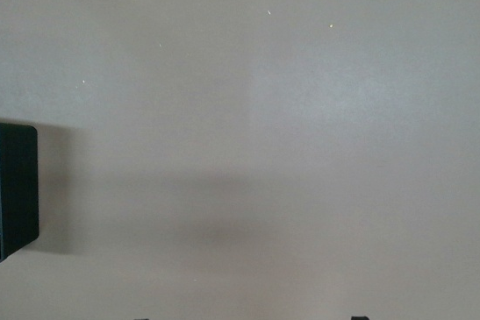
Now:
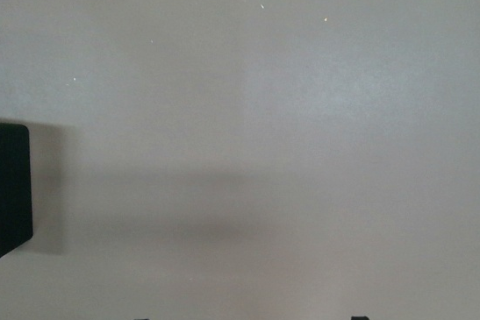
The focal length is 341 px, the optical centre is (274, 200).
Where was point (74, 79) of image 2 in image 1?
[83, 81]
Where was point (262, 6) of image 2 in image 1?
[269, 12]
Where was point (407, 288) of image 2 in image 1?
[409, 290]
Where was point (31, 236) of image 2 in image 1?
[37, 236]
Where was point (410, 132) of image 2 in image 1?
[412, 137]
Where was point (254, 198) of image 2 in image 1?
[258, 200]
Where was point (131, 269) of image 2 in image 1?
[135, 270]
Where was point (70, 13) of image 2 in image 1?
[81, 17]
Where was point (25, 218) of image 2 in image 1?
[32, 218]
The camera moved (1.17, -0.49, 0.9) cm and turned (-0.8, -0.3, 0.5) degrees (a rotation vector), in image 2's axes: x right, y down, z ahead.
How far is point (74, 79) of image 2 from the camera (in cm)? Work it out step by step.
Match in image 1: (83, 81)
Lens distortion: small
Corrected for the turn = (83, 81) rotated by (0.8, 0.3, -0.5) degrees = (83, 78)
Parallax in x = 83 − 74 = 9 px, too small to triangulate
Depth ≈ 60.1 cm
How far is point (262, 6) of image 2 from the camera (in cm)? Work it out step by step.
Match in image 1: (269, 12)
Lens distortion: small
Corrected for the turn = (269, 12) rotated by (0.8, 0.3, -0.5) degrees = (269, 6)
Parallax in x = 269 − 262 = 7 px, too small to triangulate
Depth ≈ 56.4 cm
